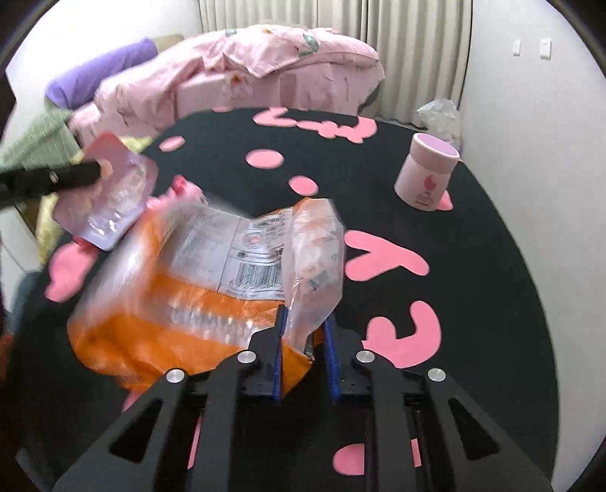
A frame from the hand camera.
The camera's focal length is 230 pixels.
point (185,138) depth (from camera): 29.6 centimeters.
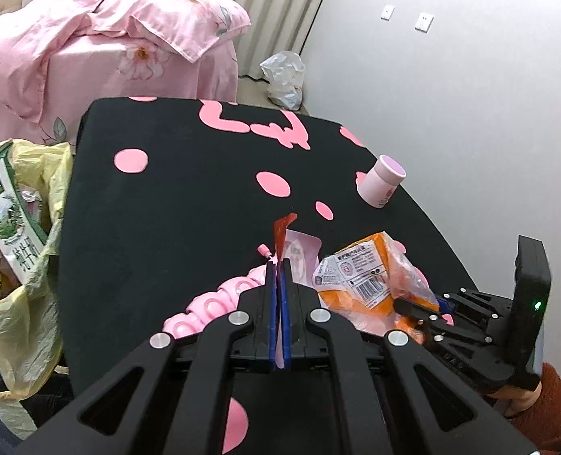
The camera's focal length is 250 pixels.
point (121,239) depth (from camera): 17.0 centimeters.
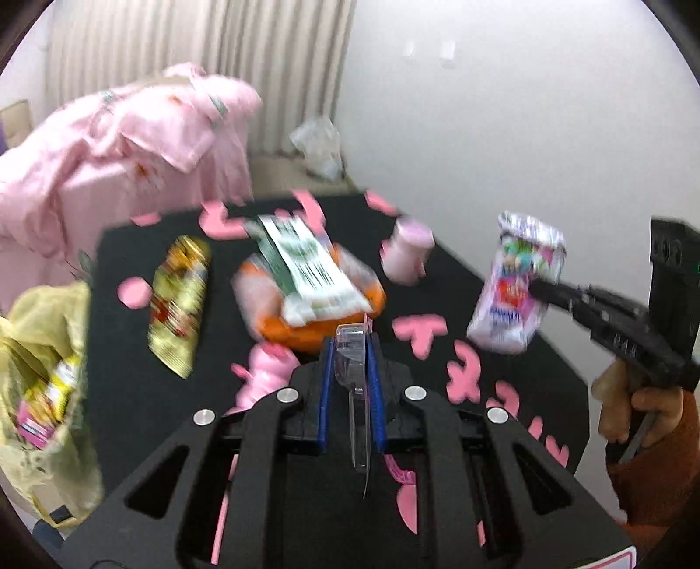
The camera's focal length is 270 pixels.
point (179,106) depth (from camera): 32.9 centimeters.
